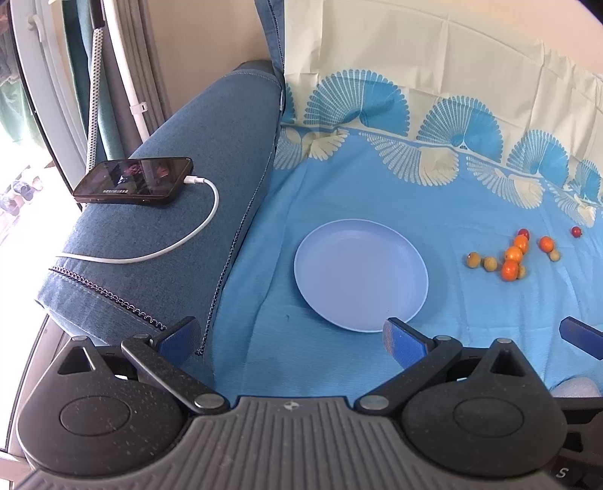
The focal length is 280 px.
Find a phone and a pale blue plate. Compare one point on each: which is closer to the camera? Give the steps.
Phone: at (134, 182), depth ≈ 27.6 cm
Pale blue plate: at (320, 286), depth ≈ 38.1 cm
Comparison: 27.6 < 38.1
Closer to the camera: phone
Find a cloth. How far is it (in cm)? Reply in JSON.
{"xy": [414, 60], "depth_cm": 49.9}
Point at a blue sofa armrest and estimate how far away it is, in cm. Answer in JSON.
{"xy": [211, 150], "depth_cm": 36.0}
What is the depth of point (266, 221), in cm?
45.0
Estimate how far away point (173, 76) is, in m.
0.77
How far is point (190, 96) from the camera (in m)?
0.83
